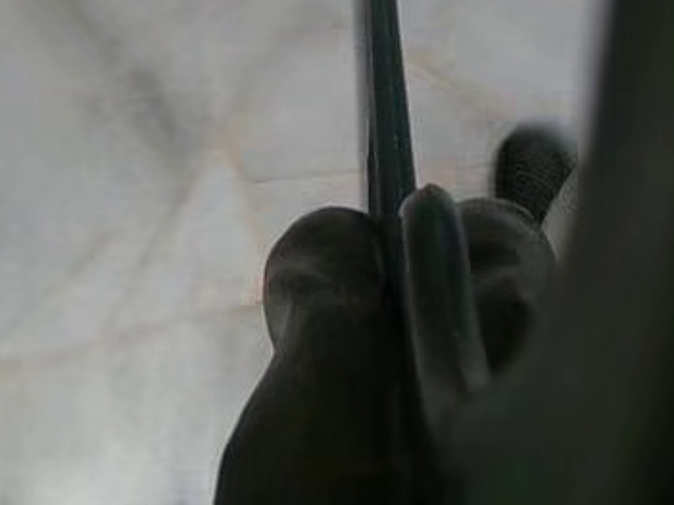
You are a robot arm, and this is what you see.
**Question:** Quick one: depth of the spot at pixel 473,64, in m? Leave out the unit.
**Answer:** 0.560

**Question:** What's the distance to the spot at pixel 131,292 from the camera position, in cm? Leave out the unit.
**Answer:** 61.4

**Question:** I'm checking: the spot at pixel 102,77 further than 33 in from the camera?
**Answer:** no

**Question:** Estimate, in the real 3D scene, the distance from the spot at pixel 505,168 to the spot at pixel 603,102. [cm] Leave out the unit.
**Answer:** 49.9

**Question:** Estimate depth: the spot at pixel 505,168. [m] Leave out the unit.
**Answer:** 0.569

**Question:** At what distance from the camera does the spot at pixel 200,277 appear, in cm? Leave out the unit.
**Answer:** 60.6

